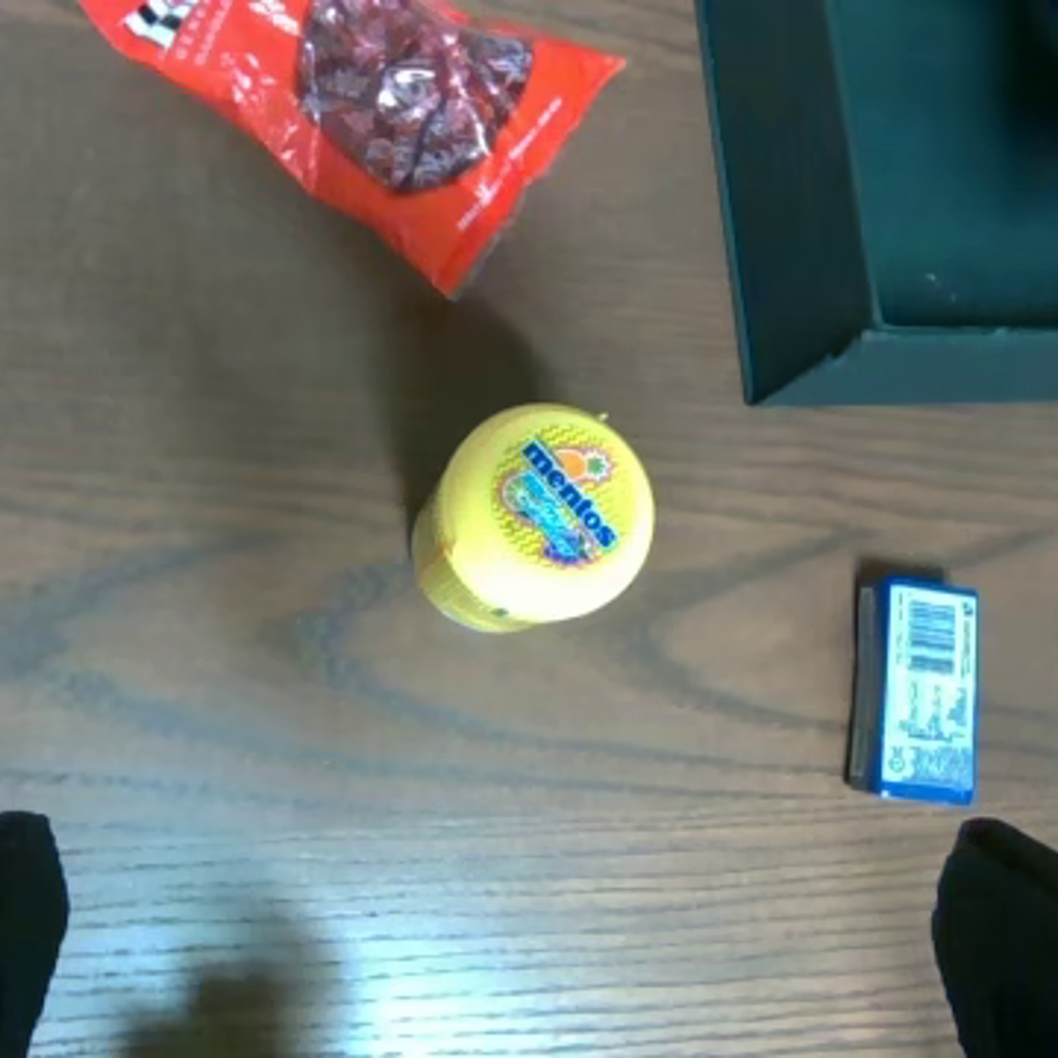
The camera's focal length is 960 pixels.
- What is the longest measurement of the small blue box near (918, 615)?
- The length of the small blue box near (918, 615) is about 7.5 cm.
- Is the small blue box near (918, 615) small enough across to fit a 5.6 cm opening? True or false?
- true
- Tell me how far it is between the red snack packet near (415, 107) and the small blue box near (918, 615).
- Between the red snack packet near (415, 107) and the small blue box near (918, 615), the distance is 24.6 cm.
